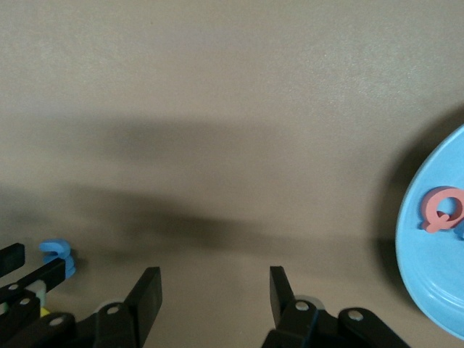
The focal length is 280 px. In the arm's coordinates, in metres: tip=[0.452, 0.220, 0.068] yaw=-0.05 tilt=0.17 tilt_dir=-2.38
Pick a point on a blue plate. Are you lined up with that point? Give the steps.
Blue plate: at (431, 257)
Spot straight below the gripper: (230, 225)
Gap right in the picture: about 0.159 m
Gap up in the picture: about -0.019 m
Picture right, in the arm's axes = (cos(yaw), sin(yaw)) = (cos(-0.05), sin(-0.05)) = (0.999, -0.050)
Picture up, in the arm's axes = (-sin(yaw), cos(yaw)) = (0.050, 0.999)
Move = gap right * picture right + gap up * picture up = 0.159 * (0.999, -0.050) + (-0.019) * (0.050, 0.999) = (0.158, -0.027) m
Target = tip + move = (0.452, 0.220) + (0.158, -0.027) = (0.610, 0.193) m
Distance to move = sqrt(0.158^2 + (-0.027)^2) = 0.160 m
Lined up (within 0.02 m)? 0.160 >= 0.02, so no
